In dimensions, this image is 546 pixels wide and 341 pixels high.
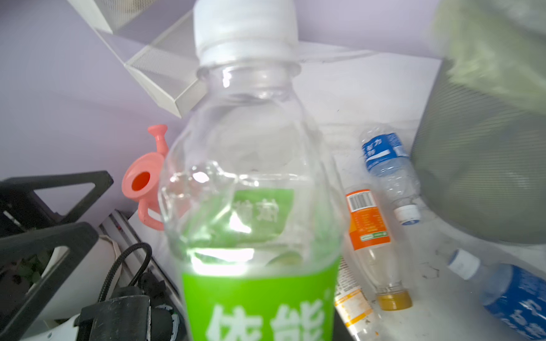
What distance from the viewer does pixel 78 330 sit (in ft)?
0.85

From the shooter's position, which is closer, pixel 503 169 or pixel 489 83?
pixel 489 83

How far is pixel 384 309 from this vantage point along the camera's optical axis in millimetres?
291

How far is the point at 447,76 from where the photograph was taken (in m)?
0.22

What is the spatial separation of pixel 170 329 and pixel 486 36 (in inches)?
18.48

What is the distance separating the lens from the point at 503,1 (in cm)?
14.3

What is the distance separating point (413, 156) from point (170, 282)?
1.609 feet

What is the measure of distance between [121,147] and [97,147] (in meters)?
0.04

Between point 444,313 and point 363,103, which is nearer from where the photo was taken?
point 444,313

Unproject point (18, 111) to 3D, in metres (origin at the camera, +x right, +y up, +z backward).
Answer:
(-0.415, 0.090, -0.326)

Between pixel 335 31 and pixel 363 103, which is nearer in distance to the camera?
pixel 363 103

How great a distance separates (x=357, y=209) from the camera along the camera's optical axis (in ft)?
1.06

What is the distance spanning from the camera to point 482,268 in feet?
0.90

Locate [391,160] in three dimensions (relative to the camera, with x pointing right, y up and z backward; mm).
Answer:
(191, 16, -348)

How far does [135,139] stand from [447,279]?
0.63m

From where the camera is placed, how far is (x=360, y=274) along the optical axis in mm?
335

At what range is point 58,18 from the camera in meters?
0.32
